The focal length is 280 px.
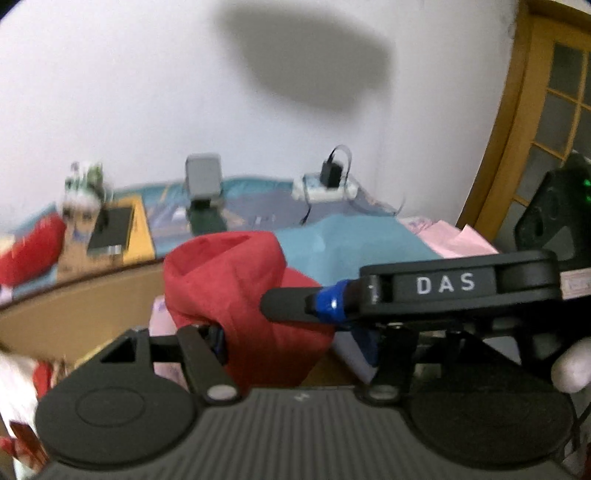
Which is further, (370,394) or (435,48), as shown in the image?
(435,48)

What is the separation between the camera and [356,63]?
576 mm

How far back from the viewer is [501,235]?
4.185 feet

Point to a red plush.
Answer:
(29, 251)

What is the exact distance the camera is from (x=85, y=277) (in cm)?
19.7

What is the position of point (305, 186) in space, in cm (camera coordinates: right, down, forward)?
(0.7, -14.0, 65.0)

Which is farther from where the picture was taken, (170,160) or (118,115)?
(170,160)

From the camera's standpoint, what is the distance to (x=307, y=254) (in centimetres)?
46.7

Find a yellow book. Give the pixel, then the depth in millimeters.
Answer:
(142,235), 415 millimeters

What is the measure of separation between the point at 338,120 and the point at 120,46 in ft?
1.80

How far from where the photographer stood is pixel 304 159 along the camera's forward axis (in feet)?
2.24

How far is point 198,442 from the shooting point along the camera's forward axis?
39mm

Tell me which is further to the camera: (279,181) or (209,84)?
(279,181)

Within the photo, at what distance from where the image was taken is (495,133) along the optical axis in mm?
1082

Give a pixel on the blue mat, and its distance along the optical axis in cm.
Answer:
(351, 240), 53.0 cm

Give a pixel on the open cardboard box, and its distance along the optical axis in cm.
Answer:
(74, 306), 18.8 cm

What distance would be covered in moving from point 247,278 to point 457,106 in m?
1.10

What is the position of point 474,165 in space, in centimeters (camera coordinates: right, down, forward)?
(87.4, -40.4, 115.4)

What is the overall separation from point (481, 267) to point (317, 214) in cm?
54.2

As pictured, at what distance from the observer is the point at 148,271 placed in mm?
235

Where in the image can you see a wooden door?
(546, 110)

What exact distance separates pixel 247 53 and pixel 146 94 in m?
0.22

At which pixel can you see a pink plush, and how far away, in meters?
[162, 314], 0.227 meters
